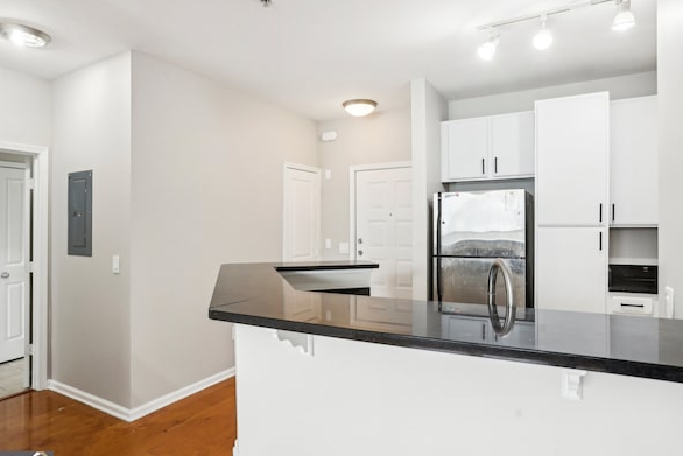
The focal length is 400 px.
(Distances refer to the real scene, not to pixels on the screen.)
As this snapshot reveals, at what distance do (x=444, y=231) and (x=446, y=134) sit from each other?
1041mm

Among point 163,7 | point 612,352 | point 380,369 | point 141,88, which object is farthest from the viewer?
point 141,88

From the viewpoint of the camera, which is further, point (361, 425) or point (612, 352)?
point (361, 425)

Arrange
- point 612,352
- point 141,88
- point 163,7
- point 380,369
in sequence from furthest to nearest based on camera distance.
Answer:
point 141,88 > point 163,7 > point 380,369 > point 612,352

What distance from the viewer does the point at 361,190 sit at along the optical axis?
4.74 meters

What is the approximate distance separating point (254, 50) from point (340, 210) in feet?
7.48

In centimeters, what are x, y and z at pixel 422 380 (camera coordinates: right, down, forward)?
(21, 39, 102)

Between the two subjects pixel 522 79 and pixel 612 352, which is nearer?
pixel 612 352

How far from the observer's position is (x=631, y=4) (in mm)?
2319

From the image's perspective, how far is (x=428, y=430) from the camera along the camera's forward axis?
3.32 feet

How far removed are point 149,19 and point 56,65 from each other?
127cm

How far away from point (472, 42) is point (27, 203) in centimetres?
390

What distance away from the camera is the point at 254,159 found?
4.07 metres

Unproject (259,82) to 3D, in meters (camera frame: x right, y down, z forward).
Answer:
(-0.75, -1.33, 3.67)

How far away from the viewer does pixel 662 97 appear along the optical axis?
4.53 feet

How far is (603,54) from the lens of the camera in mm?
2991

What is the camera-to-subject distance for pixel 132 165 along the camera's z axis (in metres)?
2.97

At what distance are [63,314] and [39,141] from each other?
1473mm

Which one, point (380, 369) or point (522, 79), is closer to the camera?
point (380, 369)

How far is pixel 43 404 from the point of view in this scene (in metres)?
3.24

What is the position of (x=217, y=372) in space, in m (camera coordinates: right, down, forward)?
(-1.13, 1.32, 3.67)

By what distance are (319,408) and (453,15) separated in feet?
7.85

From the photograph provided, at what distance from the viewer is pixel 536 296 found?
327cm
